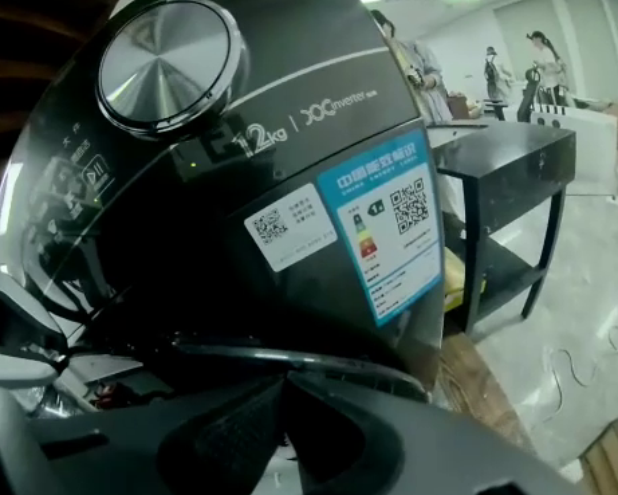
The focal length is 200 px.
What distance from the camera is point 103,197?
7.4cm

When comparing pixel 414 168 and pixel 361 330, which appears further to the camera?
pixel 361 330

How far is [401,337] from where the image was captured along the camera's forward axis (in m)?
0.15

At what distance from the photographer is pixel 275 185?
93mm

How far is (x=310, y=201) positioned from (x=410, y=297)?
102mm

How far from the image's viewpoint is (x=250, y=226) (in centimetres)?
9.6

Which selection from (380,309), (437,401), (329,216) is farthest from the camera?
(437,401)

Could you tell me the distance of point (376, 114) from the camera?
0.301ft

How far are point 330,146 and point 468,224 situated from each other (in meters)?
0.48

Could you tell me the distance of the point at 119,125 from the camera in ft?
0.19

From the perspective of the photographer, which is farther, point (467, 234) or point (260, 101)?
point (467, 234)

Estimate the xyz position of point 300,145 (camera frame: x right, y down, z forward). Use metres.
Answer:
(-0.003, -0.046, 0.089)

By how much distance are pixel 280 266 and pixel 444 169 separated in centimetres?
48.3

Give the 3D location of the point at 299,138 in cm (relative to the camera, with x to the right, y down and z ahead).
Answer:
(-0.3, -4.9, 8.8)

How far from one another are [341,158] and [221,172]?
0.06 metres

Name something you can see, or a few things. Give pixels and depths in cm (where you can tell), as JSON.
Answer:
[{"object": "black side table", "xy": [503, 162]}, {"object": "washing machine", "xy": [259, 162], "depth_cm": 8.8}, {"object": "blue label", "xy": [388, 238], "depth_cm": 11.6}, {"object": "silver dial", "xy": [168, 62]}]

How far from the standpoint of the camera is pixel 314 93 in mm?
83

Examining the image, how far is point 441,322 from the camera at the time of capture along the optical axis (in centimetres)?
17.0
